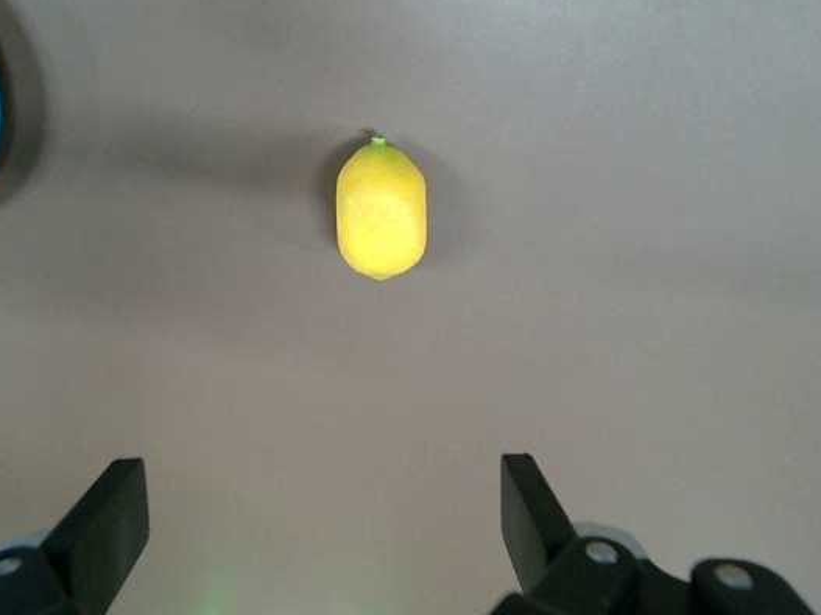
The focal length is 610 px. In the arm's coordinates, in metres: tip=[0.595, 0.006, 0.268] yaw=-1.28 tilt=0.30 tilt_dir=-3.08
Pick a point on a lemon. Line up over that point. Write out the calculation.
Lemon: pixel (380, 186)
Going straight down, the gripper lands at: (367, 203)
Error right in the image ~ 0.008 m
Error up in the image ~ 0.010 m
Image right, in the arm's axes = (cos(yaw), sin(yaw)) = (cos(-1.28), sin(-1.28)) = (0.287, -0.958)
Image up, in the arm's axes = (-sin(yaw), cos(yaw)) = (0.958, 0.287)
Move = error right * image right + error up * image up = 0.008 * (0.287, -0.958) + 0.010 * (0.958, 0.287) = (0.012, -0.005) m
Goal = tip + move = (0.595, 0.006) + (0.012, -0.005) = (0.607, 0.001) m
Distance to move = sqrt(0.012**2 + (-0.005)**2) = 0.013 m
Lined up before moving (within 0.02 m)? 0.013 < 0.02, so yes
